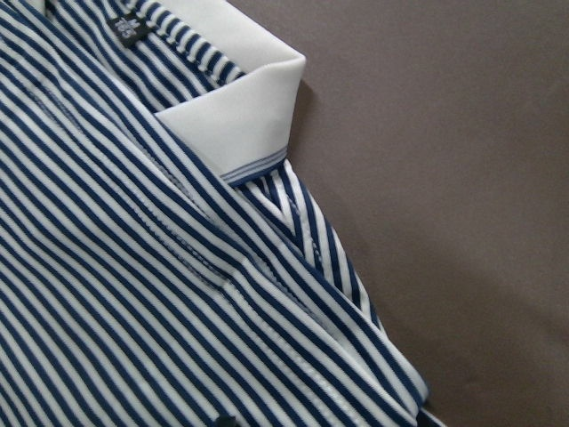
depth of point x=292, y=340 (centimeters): 14.9
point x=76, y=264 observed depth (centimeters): 16.8
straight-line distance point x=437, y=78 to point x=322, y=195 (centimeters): 6.4
